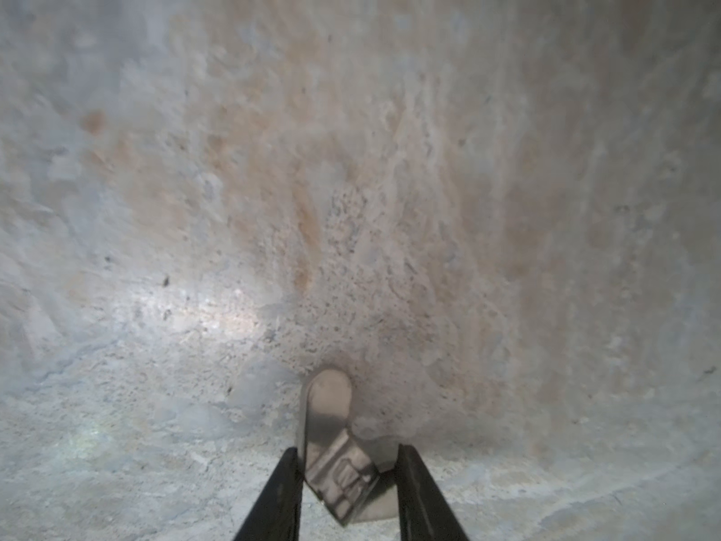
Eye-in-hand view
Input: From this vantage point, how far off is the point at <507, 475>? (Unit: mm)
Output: In this image, the depth of the point at <507, 475> is roughly 103 millimeters.
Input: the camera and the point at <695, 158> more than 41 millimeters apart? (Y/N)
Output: Y
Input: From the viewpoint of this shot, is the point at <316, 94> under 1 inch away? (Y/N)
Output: N
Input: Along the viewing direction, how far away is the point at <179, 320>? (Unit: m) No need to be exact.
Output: The distance from the camera to the point at <179, 320> is 0.08 meters.
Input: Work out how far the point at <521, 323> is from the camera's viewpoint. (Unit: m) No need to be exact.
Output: Seen from the camera, the point at <521, 323> lies at a depth of 0.09 meters.
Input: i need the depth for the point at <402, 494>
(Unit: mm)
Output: Seen from the camera, the point at <402, 494> lies at a depth of 82 millimeters.
